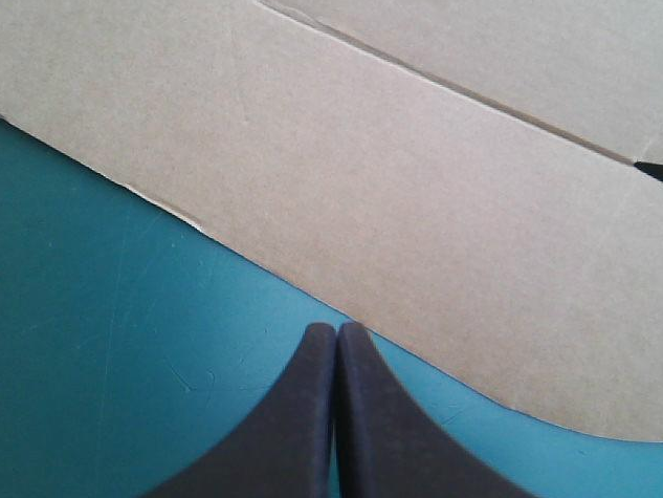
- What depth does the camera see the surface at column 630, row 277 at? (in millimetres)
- 205 mm.
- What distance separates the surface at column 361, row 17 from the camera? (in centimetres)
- 23.5 cm.
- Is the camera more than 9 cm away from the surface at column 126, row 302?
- Yes.
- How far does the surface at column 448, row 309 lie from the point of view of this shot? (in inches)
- 8.1 in.
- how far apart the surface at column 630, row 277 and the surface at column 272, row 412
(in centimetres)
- 17.7 cm.
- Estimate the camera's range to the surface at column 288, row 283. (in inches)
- 8.3 in.
